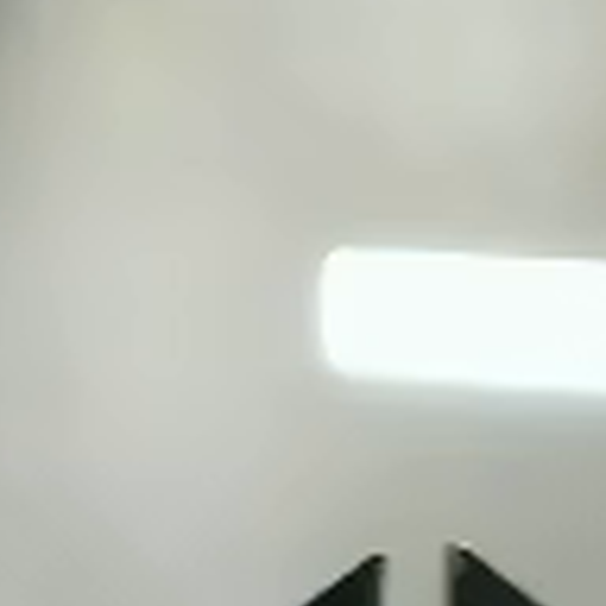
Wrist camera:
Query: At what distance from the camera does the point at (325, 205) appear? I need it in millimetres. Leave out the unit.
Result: 427
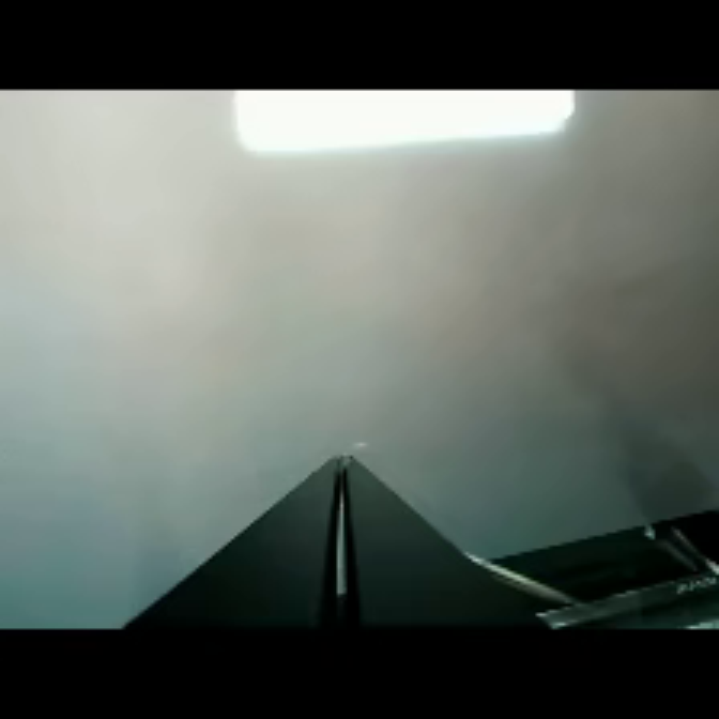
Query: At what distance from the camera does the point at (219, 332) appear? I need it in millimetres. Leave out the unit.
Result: 396
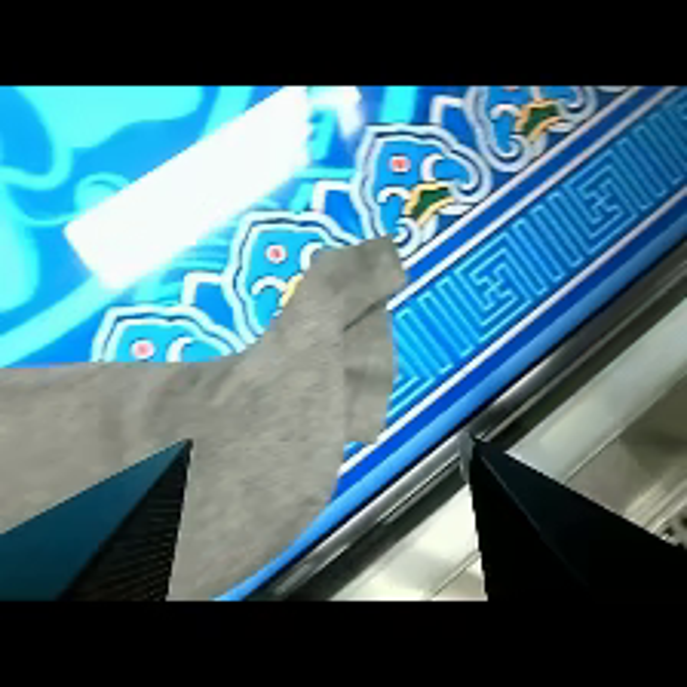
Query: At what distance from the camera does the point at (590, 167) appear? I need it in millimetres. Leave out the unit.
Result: 469
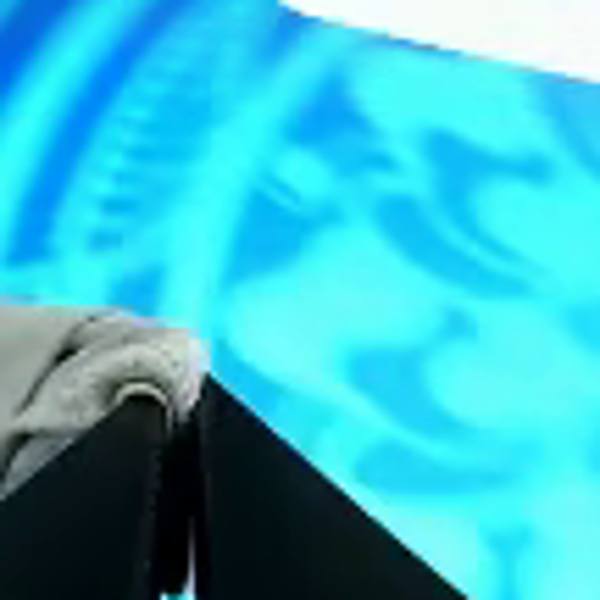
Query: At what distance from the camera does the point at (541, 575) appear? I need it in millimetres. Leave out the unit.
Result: 464
